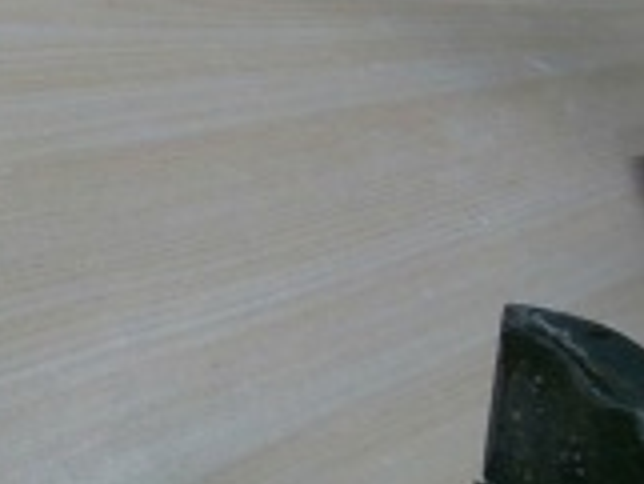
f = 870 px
**Question:** Between the spot at (94, 422) and the spot at (354, 238), what's the distance?
Options: 5 cm | 9 cm
**Answer:** 9 cm

**Question:** Depth reading at the spot at (390, 318)?
Options: 219 cm | 101 cm | 46 cm | 21 cm
**Answer:** 21 cm

**Question:** distance the spot at (266, 54) and the spot at (390, 318)
Options: 3 cm | 19 cm | 5 cm | 10 cm
**Answer:** 10 cm

**Question:** What distance separates the spot at (266, 54) from the camera?
Options: 7 cm | 14 cm | 27 cm
**Answer:** 27 cm

**Question:** closer to camera: the spot at (18, 314) or the spot at (354, 238)?
Options: the spot at (18, 314) | the spot at (354, 238)
**Answer:** the spot at (18, 314)

**Question:** The spot at (434, 346) from the spot at (18, 314), distance?
Options: 10 cm | 7 cm
**Answer:** 10 cm

